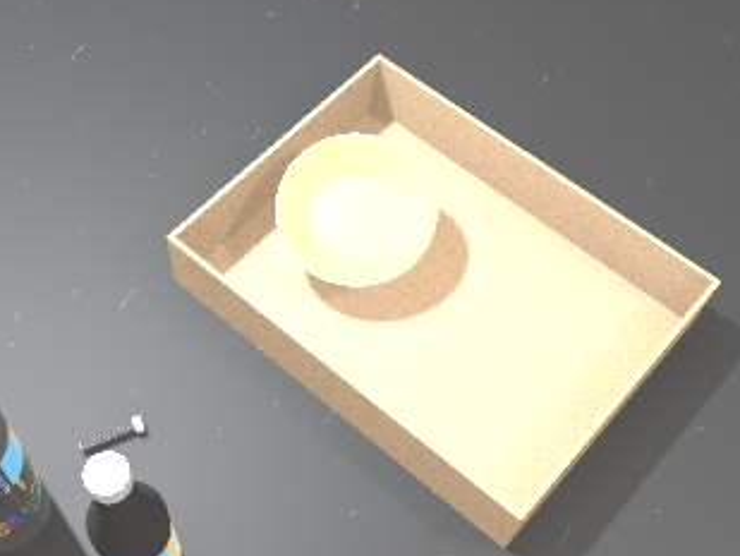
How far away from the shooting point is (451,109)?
1041mm

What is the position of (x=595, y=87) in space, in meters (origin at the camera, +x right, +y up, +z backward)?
(0.244, 0.206, -1.165)

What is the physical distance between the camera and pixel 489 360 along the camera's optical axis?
3.201 ft

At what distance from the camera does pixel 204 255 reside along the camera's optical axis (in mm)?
1011

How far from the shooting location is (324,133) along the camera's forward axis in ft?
3.497

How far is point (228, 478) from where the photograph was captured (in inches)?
35.45

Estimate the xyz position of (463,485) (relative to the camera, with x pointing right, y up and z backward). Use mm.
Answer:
(77, -171, -852)

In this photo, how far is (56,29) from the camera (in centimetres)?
116.5

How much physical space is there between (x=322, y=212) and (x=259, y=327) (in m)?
0.135

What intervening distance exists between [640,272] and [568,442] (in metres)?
0.186

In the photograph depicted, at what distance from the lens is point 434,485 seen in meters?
0.895

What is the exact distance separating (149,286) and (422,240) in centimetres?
26.7

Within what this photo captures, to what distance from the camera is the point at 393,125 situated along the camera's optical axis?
1.117 m

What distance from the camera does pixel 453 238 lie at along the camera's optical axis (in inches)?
41.17

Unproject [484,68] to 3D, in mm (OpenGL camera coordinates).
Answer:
(125, 229, -1171)
